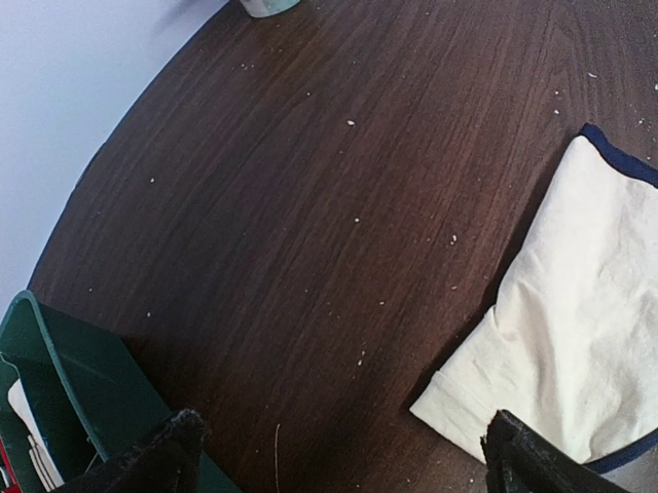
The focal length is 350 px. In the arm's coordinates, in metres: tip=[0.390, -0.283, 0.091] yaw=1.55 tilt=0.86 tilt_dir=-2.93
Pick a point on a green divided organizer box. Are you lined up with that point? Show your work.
Green divided organizer box: pixel (93, 400)
Going straight down, the gripper lands at: (381, 419)
Offset right in the image ≈ -0.126 m
Offset up in the image ≈ -0.002 m
Image right, in the arm's axes = (cos(yaw), sin(yaw)) = (cos(1.55), sin(1.55)) = (0.021, 1.000)
Image up, in the arm's axes = (-sin(yaw), cos(yaw)) = (-1.000, 0.021)
Move = offset right * image right + offset up * image up = -0.126 * (0.021, 1.000) + (-0.002) * (-1.000, 0.021) = (-0.001, -0.126) m
Target = tip + move = (0.390, -0.283) + (-0.001, -0.126) = (0.389, -0.409) m
Distance to move = sqrt((-0.001)^2 + (-0.126)^2) = 0.126 m
Lined up (within 0.02 m)? 0.126 >= 0.02, so no
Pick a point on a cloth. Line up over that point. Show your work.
Cloth: pixel (562, 351)
Going straight down, the gripper lands at: (381, 419)
Offset right in the image ≈ 0.093 m
Offset up in the image ≈ 0.026 m
Image right, in the arm's axes = (cos(yaw), sin(yaw)) = (cos(1.55), sin(1.55)) = (0.021, 1.000)
Image up, in the arm's axes = (-sin(yaw), cos(yaw)) = (-1.000, 0.021)
Move = offset right * image right + offset up * image up = 0.093 * (0.021, 1.000) + 0.026 * (-1.000, 0.021) = (-0.024, 0.094) m
Target = tip + move = (0.390, -0.283) + (-0.024, 0.094) = (0.366, -0.189) m
Distance to move = sqrt((-0.024)^2 + 0.094^2) = 0.097 m
Lined up already (within 0.02 m)? 0.097 >= 0.02, so no
